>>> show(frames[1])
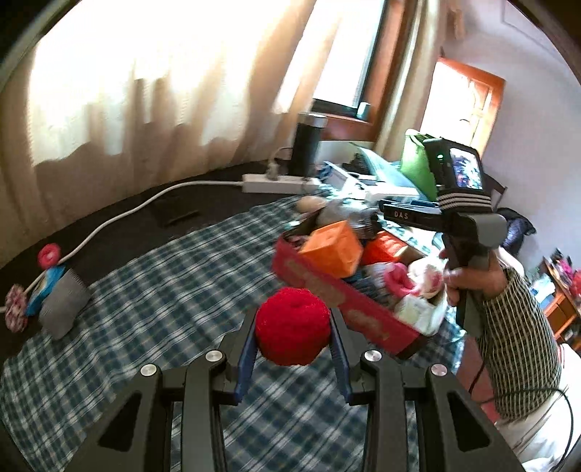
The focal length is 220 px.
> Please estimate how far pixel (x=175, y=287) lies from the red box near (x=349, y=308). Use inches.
Approx. 8.9in.
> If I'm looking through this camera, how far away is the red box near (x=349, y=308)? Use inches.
Approx. 10.3in.
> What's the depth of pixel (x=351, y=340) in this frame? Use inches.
Approx. 3.4in.
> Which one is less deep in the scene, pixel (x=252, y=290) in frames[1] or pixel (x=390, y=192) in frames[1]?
Pixel (x=252, y=290) in frames[1].
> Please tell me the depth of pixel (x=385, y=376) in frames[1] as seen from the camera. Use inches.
Approx. 2.5in.
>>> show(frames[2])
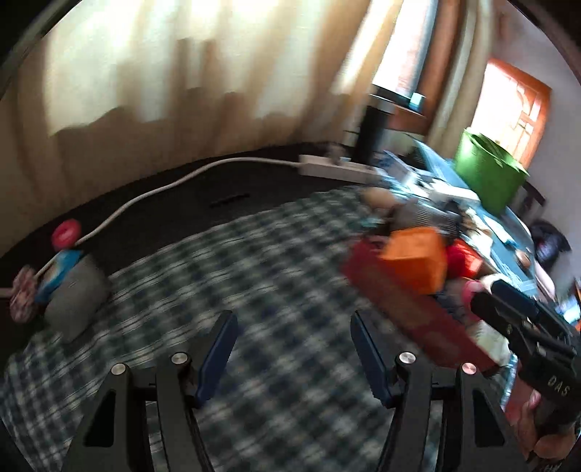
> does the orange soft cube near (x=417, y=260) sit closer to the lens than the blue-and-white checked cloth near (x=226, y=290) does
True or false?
True.
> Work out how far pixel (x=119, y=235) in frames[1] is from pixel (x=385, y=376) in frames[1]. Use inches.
Approx. 16.9in.
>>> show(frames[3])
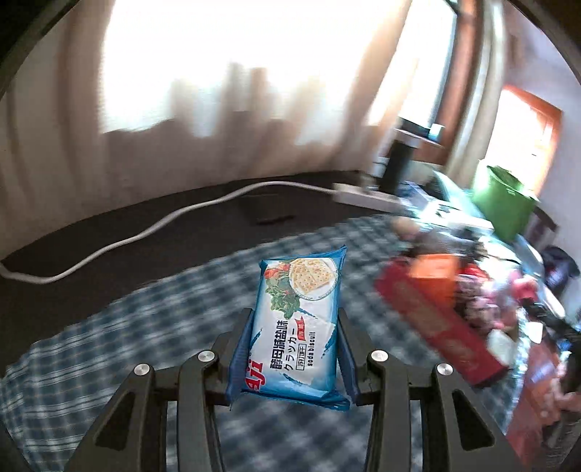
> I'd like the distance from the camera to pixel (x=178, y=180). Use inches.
Approx. 15.4in.
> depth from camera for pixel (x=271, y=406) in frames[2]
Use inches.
Approx. 6.1in.
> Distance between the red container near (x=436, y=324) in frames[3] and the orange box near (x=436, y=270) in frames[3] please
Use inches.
Approx. 2.6in.
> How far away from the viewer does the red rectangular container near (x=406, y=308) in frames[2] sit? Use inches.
Approx. 8.2in.
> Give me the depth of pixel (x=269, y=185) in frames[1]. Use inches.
Approx. 19.4in.
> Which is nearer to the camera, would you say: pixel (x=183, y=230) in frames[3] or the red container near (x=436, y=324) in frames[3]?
The red container near (x=436, y=324) in frames[3].
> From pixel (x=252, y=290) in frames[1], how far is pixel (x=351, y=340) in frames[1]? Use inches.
Approx. 8.6in.
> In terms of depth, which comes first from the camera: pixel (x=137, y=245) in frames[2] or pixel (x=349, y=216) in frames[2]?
Pixel (x=137, y=245) in frames[2].
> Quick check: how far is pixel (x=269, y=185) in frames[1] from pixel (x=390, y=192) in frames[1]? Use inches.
Approx. 13.2in.
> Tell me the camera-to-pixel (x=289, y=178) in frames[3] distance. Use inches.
Approx. 20.5in.
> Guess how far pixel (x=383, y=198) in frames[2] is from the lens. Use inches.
Approx. 14.3in.
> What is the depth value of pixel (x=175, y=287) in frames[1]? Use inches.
Approx. 10.5in.
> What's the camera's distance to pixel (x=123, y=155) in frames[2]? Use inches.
Approx. 11.3in.
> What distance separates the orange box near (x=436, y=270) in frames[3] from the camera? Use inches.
Approx. 9.3in.
